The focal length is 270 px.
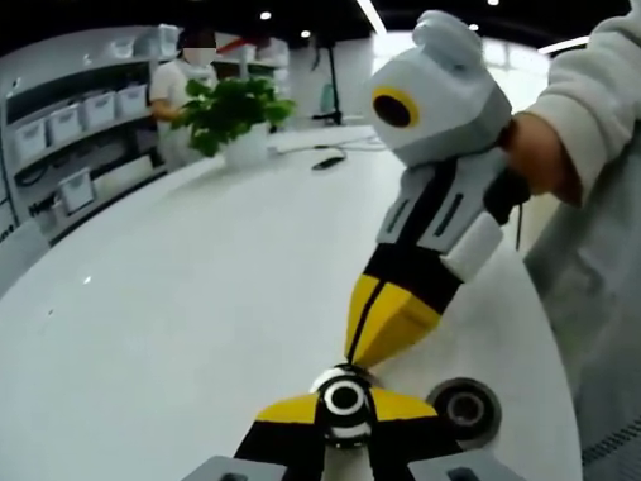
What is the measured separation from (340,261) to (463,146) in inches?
6.40

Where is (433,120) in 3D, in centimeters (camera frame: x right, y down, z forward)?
(5.5, -6.2, 11.8)

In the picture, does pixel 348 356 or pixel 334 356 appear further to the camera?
pixel 334 356

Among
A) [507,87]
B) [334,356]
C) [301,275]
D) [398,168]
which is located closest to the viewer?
[334,356]

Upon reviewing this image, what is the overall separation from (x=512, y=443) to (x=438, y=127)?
6.80 inches

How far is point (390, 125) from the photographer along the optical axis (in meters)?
0.140

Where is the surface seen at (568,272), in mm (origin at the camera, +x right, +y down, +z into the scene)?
(236, 23, 174)

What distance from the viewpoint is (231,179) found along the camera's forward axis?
2.175 ft

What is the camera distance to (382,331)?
11.5 cm

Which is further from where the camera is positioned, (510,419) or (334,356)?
(334,356)

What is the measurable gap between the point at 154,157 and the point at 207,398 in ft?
8.947

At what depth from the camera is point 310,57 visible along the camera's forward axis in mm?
3667

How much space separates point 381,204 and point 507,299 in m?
0.231

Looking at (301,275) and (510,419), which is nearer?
(510,419)

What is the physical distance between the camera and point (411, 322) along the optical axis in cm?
11.3

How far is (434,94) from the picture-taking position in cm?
10.7

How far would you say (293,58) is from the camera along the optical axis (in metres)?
3.735

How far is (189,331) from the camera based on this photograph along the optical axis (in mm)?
194

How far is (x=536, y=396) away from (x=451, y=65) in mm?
194

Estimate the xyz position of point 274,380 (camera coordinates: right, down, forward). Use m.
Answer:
(-0.030, 0.085, 0.148)

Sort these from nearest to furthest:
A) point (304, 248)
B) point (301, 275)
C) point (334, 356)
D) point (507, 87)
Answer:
1. point (334, 356)
2. point (301, 275)
3. point (304, 248)
4. point (507, 87)

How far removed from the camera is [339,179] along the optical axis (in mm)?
518

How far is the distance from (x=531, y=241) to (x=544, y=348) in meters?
0.144
